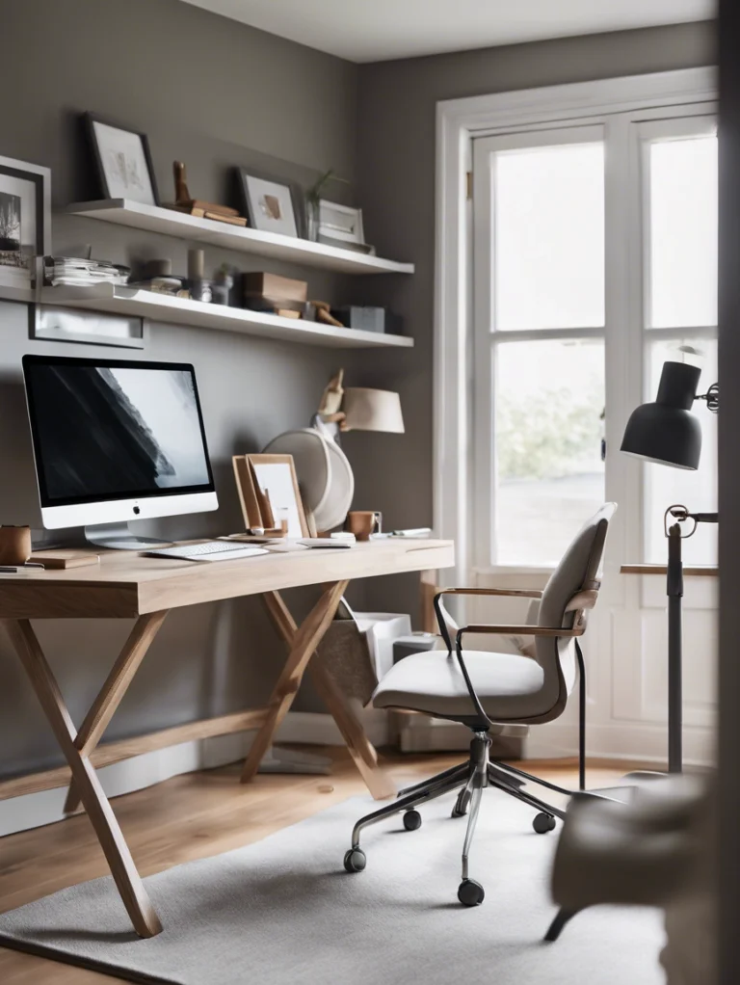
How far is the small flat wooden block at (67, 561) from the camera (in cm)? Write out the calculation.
Endpoints: (26, 563), (100, 559)
Real span: about 17.6 cm
Span in the image = sqrt((100 - 26)^2 + (563 - 559)^2) = 74 px
Focal length: about 1150 px
Distance = focal length * real span / span in the image = 1150 * 17.6 / 74 = 273.5 cm
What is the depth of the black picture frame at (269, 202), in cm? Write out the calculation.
Endpoints: (237, 168), (302, 236)
Real span: about 34.6 cm
Span in the image = sqrt((302 - 237)^2 + (236 - 168)^2) = 94 px
Distance = focal length * real span / span in the image = 1150 * 34.6 / 94 = 423.3 cm
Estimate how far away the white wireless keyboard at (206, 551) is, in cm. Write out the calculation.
Endpoints: (145, 555), (267, 550)
Real span: about 32.3 cm
Span in the image = sqrt((267 - 145)^2 + (555 - 550)^2) = 122 px
Distance = focal length * real span / span in the image = 1150 * 32.3 / 122 = 304.5 cm
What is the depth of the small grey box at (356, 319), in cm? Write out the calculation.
Endpoints: (333, 315), (386, 318)
Real span: about 19.6 cm
Span in the image = sqrt((386 - 333)^2 + (318 - 315)^2) = 53 px
Distance = focal length * real span / span in the image = 1150 * 19.6 / 53 = 425.3 cm
